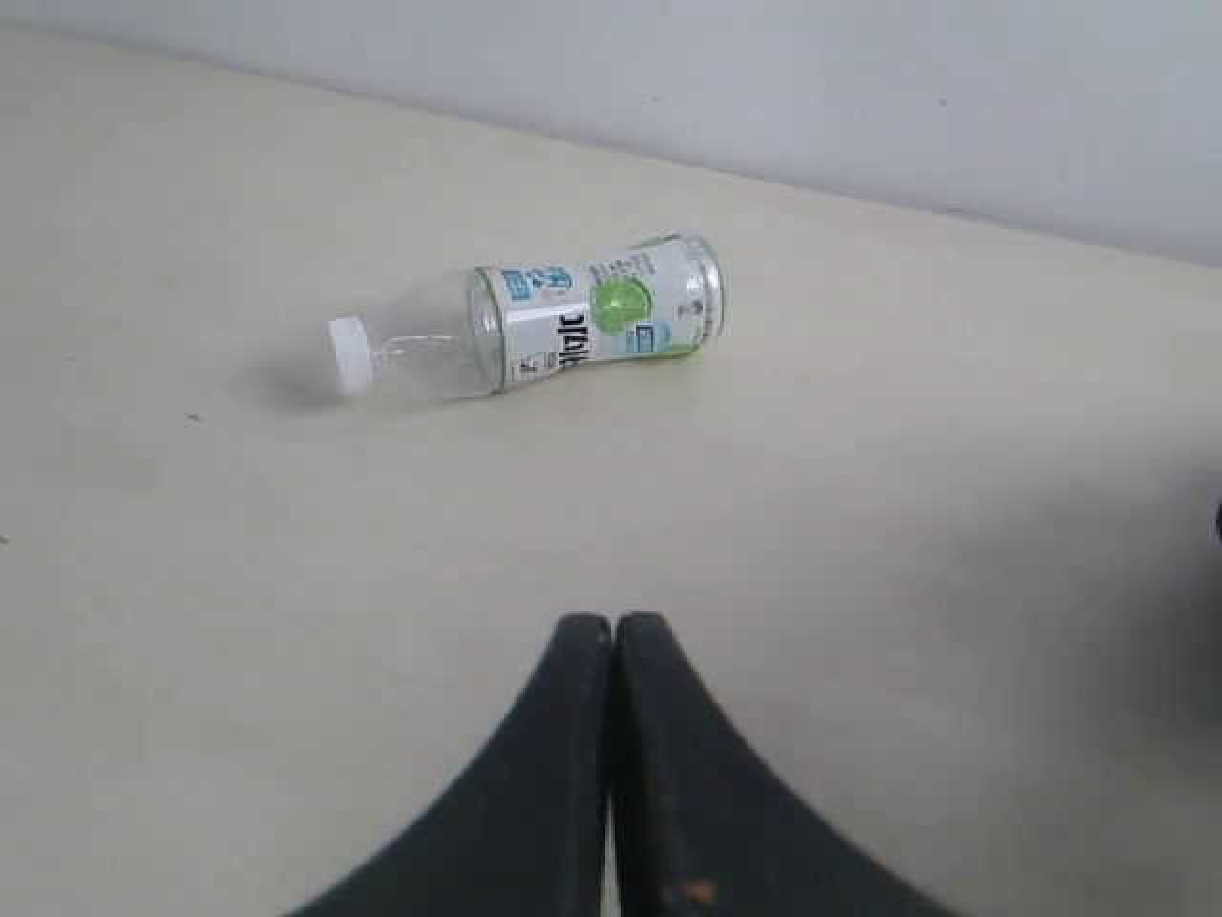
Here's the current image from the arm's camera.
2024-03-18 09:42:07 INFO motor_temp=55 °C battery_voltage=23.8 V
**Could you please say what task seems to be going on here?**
Probably picking up a bottle

**The bottle near 535,329 width (centimeters)? No need to be exact. Digits only.**
6

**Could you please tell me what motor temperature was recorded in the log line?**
The recorded motor temperature was 55 °C.

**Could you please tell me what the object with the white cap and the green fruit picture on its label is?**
It is a clear plastic drink bottle lying on its side.

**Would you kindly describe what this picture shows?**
A clear plastic bottle with a white cap and a lime-decorated label lies on its side on a pale surface near a white wall, with dark gripper fingers pointing towards it from the bottom of the view.

